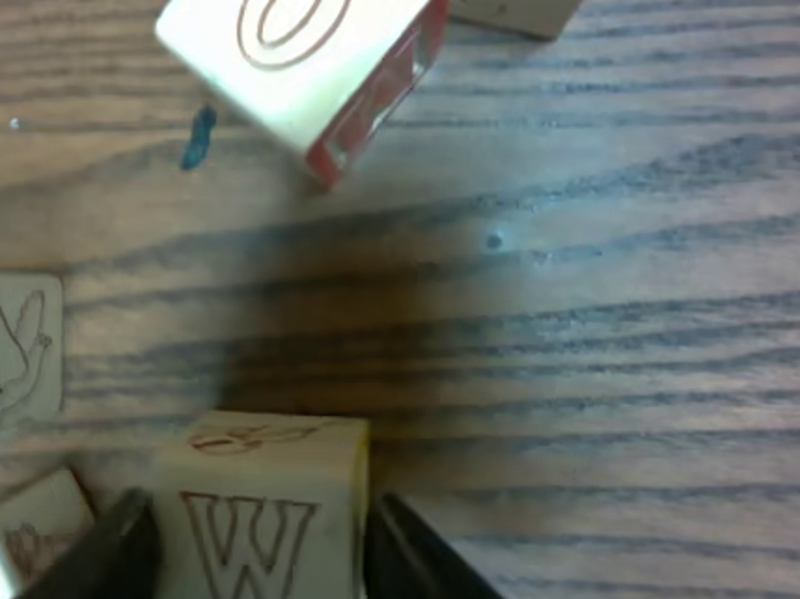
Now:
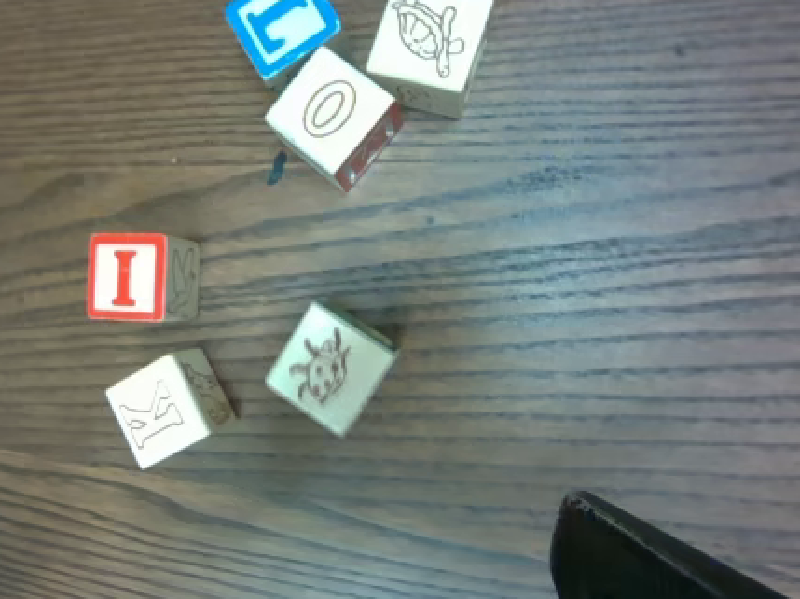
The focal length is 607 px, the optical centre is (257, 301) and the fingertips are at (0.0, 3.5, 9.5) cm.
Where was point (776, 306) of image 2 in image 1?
out of view
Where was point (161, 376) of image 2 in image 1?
out of view
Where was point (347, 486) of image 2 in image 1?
out of view
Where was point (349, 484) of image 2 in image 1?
out of view
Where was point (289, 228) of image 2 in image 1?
[224, 253]
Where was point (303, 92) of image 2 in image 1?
out of view
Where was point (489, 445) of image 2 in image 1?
out of view
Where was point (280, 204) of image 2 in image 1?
[206, 206]
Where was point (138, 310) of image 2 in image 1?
out of view
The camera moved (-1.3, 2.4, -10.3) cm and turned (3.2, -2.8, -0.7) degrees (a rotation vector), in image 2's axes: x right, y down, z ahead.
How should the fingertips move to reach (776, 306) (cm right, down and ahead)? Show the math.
Same point in image 1: out of view, so can't triangulate
Depth ≈ 17.8 cm
Right of the camera ≈ 15.4 cm
Down from the camera ≈ 0.1 cm
Offset = (right, down, depth) - fingertips = (15.4, 0.1, 17.8) - (0.0, 3.5, 9.5) = (15.4, -3.4, 8.3) cm
Between the fingers? no
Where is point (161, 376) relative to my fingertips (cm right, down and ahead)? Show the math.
Same point in image 1: out of view, so can't triangulate
Depth ≈ 20.3 cm
Right of the camera = (x - centre x) × depth / focal length = (161 - 257) × 20.3 / 607 = -3.2 cm
Down from the camera = (y - centre y) × depth / focal length = (376 - 301) × 20.3 / 607 = 2.5 cm
Offset = (right, down, depth) - fingertips = (-3.2, 2.5, 20.3) - (0.0, 3.5, 9.5) = (-3.2, -1.0, 10.8) cm
Between the fingers? no
